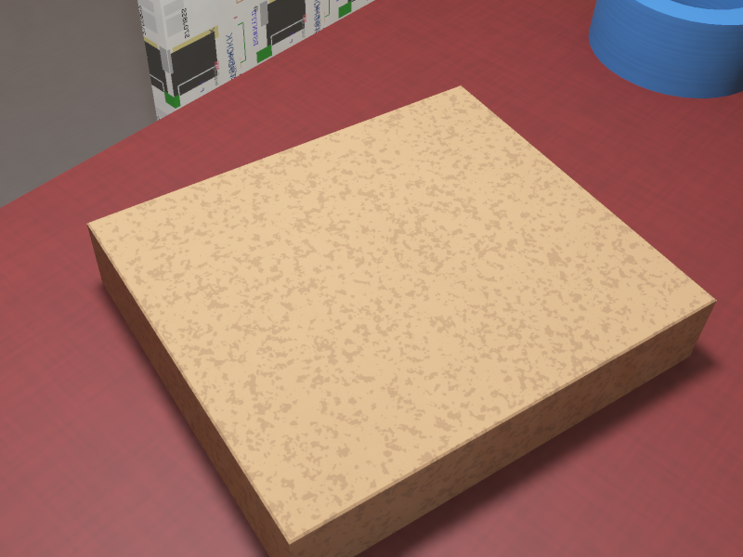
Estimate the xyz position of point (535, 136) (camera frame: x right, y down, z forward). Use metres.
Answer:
(0.089, -0.077, 0.490)

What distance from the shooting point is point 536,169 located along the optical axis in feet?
1.351

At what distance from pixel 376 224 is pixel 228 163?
11.7 centimetres

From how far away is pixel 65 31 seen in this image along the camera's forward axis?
204.0 cm

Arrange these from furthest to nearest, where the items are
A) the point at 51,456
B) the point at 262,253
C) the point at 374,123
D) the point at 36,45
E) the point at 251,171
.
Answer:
1. the point at 36,45
2. the point at 374,123
3. the point at 251,171
4. the point at 262,253
5. the point at 51,456

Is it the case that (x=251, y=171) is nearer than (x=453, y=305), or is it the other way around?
(x=453, y=305)

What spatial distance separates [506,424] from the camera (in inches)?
12.61

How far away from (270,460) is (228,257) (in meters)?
0.098

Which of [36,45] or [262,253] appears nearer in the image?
[262,253]

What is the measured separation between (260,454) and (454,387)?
7.4cm

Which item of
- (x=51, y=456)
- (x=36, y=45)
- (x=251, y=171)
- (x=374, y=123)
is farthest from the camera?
(x=36, y=45)

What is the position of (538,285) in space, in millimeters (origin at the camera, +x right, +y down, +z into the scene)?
(67, 3, 362)

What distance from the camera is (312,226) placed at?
380mm

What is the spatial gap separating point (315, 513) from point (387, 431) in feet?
0.131

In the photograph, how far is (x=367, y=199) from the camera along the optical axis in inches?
15.48

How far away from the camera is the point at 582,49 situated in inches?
21.69

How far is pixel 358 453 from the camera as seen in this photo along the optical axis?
30.5 cm

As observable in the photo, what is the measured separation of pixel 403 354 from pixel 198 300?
3.27 inches

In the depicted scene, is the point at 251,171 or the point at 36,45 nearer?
the point at 251,171

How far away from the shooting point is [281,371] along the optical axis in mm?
327

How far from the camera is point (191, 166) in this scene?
46.1 centimetres

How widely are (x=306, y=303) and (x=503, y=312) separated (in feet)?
0.253

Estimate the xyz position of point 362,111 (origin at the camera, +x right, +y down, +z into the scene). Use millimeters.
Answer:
(-5, -93, 499)
